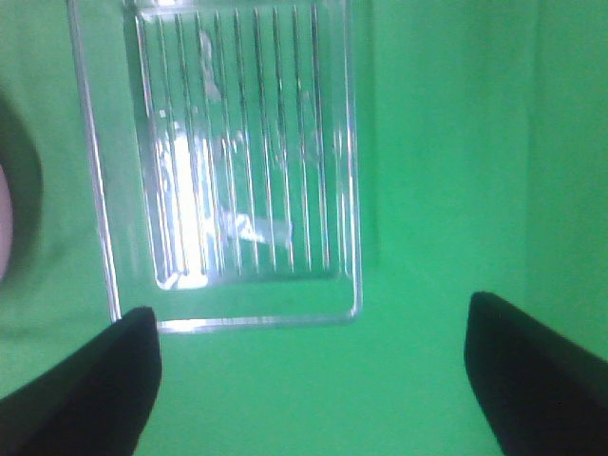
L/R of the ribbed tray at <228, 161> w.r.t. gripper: left
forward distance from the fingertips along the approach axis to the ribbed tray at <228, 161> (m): 0.183
